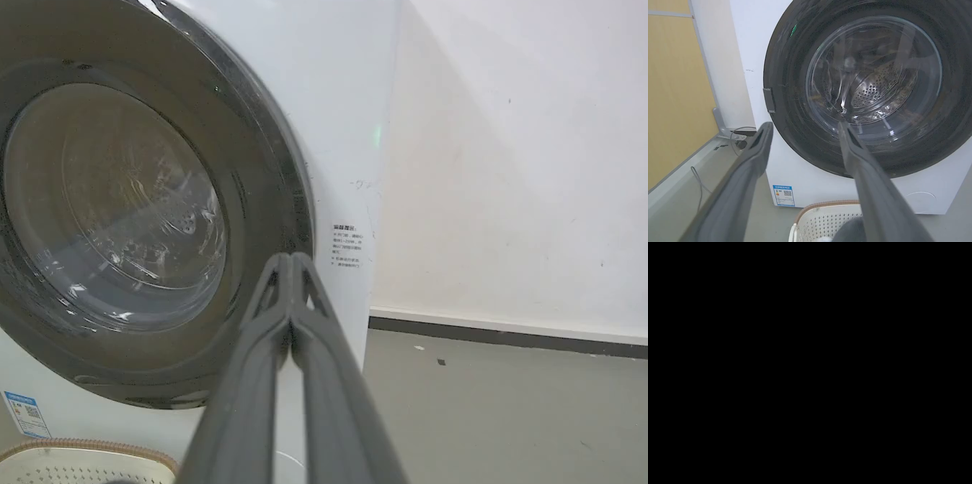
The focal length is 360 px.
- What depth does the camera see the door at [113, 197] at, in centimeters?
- 43.4cm
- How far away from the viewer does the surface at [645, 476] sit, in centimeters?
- 65.9cm
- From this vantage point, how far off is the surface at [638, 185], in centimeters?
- 81.4cm
